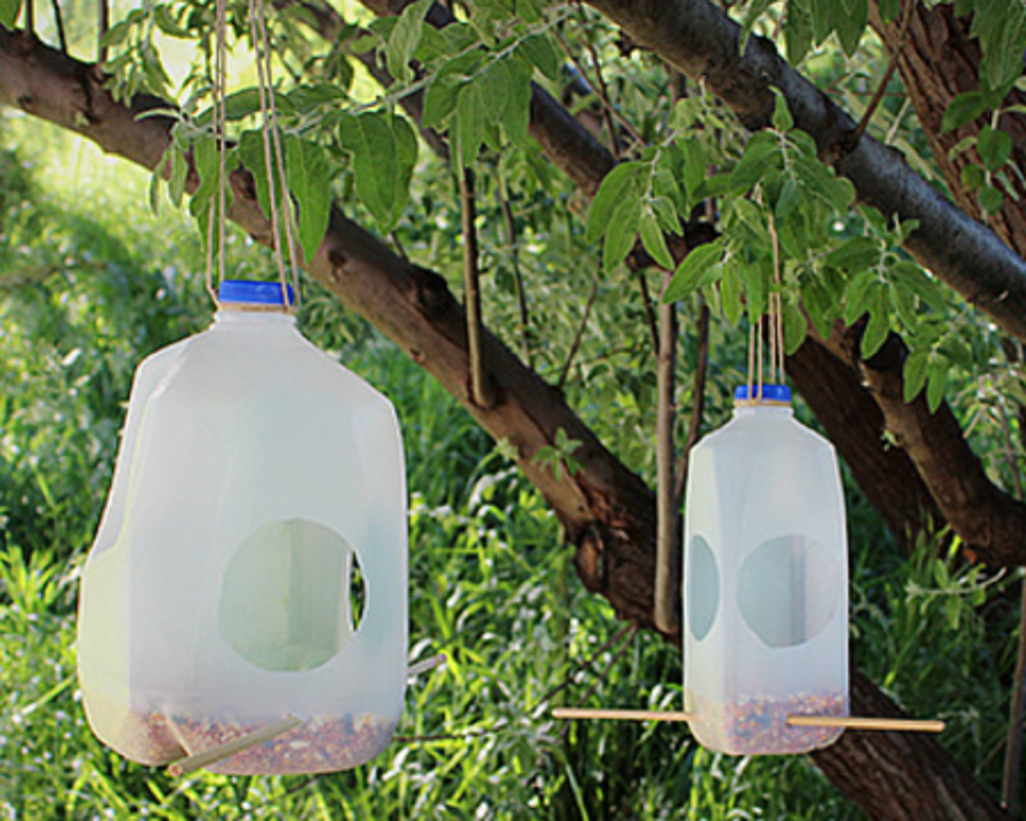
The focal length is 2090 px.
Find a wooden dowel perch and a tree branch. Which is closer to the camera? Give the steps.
Wooden dowel perch: pixel (794, 721), depth ≈ 127.3 cm
Tree branch: pixel (473, 295), depth ≈ 168.7 cm
Comparison: 127.3 < 168.7
Closer: wooden dowel perch
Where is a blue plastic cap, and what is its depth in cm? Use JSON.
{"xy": [254, 293], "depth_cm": 106.5}
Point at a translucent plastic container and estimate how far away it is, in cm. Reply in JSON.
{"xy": [247, 553], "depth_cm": 109.3}
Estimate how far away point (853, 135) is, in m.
1.372
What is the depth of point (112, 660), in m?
1.040
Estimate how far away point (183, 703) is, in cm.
102.2
